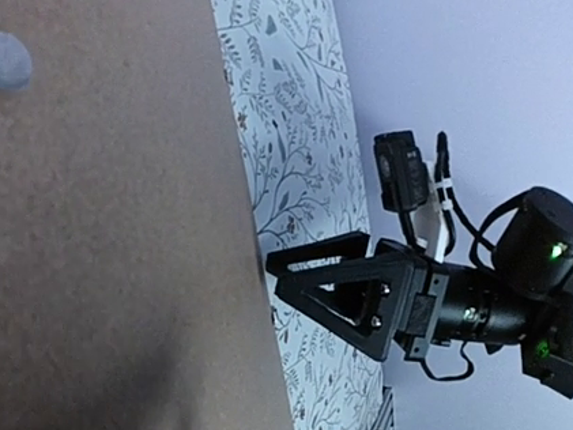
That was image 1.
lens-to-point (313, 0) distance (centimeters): 55.2
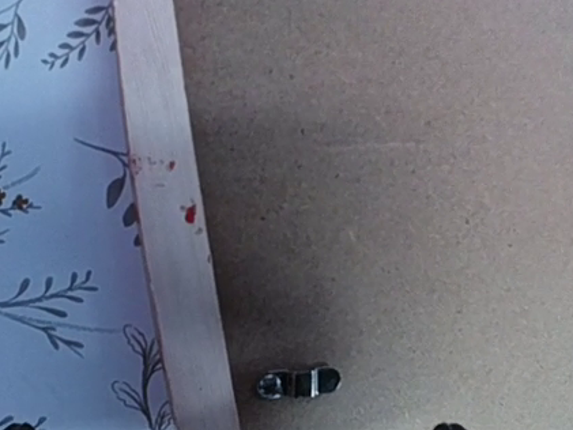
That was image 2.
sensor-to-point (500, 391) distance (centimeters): 15.1
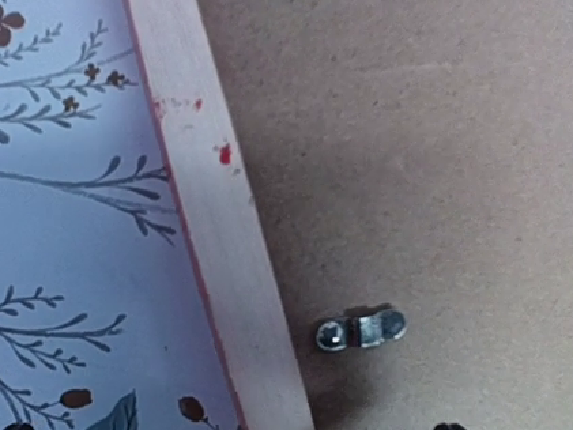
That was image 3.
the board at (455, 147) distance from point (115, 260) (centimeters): 10.2
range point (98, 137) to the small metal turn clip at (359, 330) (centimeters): 8.3
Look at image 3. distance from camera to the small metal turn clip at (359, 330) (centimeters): 11.7
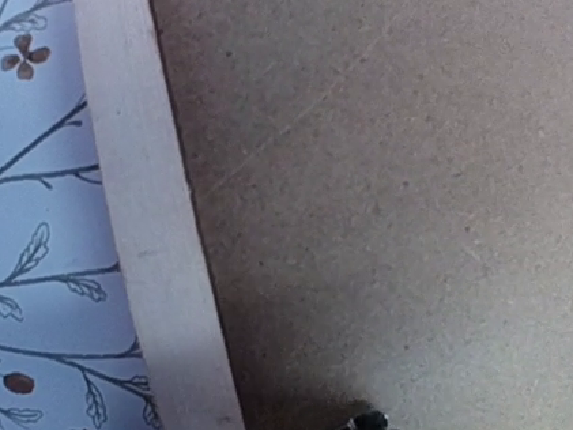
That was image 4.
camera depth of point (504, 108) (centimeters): 11.3
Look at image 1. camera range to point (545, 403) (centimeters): 63.3
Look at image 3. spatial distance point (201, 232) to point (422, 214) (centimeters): 6.6
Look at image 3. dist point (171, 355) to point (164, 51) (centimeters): 7.5
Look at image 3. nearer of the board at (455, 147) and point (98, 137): point (98, 137)
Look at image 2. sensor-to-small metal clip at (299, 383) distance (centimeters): 12.2
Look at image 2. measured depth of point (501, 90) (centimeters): 16.0
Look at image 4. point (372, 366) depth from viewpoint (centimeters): 10.5
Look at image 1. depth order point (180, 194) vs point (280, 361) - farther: point (280, 361)
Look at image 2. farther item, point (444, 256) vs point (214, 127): point (444, 256)
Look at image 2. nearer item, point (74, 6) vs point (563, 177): point (74, 6)
